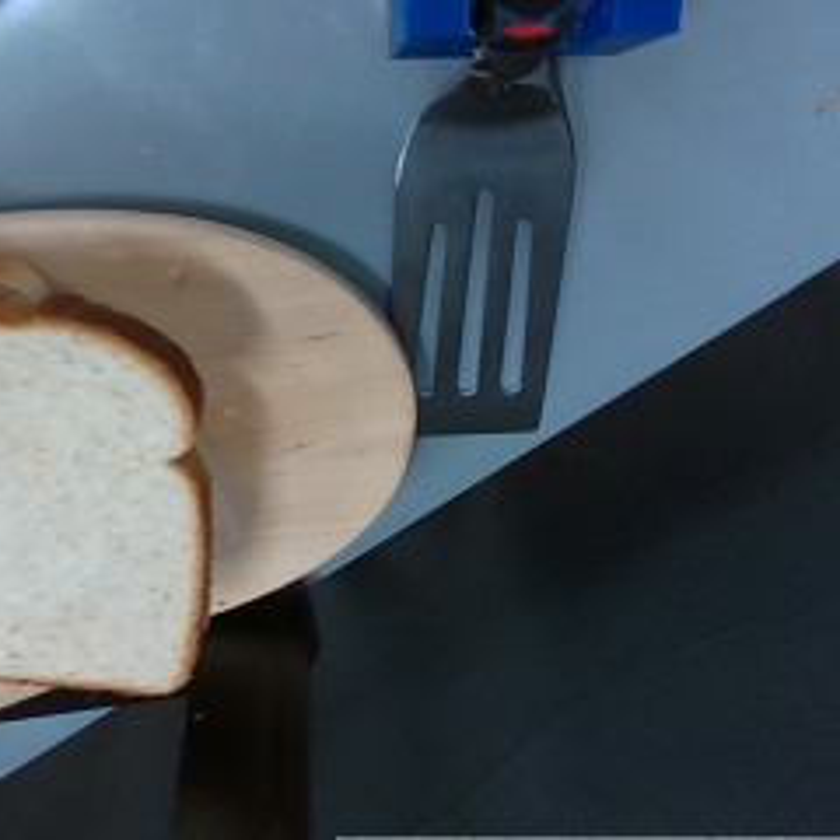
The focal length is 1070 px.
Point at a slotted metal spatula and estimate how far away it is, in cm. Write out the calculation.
Location: (488, 162)
Endpoints: (397, 241), (565, 249)
Apparent size = √((565 - 397)² + (249 - 241)²) = 168 px
True size ≈ 4.1 cm
Distance from the camera = focal length · true size / apparent size = 1070 · 4.1 / 168 = 26.1 cm
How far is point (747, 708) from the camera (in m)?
0.374
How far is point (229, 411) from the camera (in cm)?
26.8
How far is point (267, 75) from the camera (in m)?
0.245
